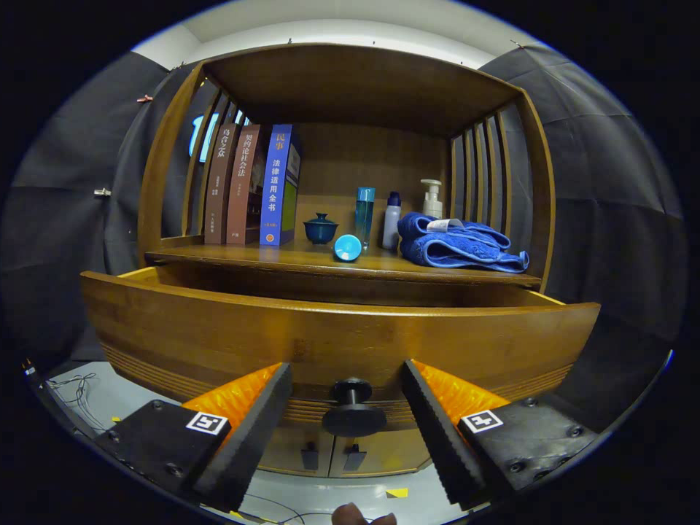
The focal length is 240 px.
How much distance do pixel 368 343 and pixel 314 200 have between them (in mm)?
479

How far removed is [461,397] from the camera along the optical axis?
8.7cm

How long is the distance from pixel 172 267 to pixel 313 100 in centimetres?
46.0

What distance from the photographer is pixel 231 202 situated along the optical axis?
0.372 meters

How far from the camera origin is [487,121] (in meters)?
0.355

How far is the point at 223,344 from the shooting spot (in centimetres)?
13.2

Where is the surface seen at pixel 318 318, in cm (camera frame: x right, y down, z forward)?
(-1.8, 3.6, 13.2)

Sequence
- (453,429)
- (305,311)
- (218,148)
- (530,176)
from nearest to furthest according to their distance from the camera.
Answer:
1. (453,429)
2. (305,311)
3. (218,148)
4. (530,176)

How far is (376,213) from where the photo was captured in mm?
559

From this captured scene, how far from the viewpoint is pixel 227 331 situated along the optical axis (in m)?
0.131

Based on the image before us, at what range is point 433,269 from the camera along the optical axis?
0.892ft

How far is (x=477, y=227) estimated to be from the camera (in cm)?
31.2

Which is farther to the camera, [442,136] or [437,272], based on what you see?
[442,136]

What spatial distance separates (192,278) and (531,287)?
468mm

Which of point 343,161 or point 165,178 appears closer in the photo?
point 165,178

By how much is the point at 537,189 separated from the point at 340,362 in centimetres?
36.4

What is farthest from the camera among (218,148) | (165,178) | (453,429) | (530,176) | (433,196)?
(530,176)

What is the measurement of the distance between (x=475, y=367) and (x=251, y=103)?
0.634 metres

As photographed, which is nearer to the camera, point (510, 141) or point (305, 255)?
point (305, 255)

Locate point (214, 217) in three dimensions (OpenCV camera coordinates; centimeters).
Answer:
(-23.4, -9.1, 35.9)

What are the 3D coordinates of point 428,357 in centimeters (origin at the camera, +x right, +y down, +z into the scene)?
(5.2, 7.1, 13.9)

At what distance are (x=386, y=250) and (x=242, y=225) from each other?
10.75 inches

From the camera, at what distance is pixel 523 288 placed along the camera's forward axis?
0.866ft
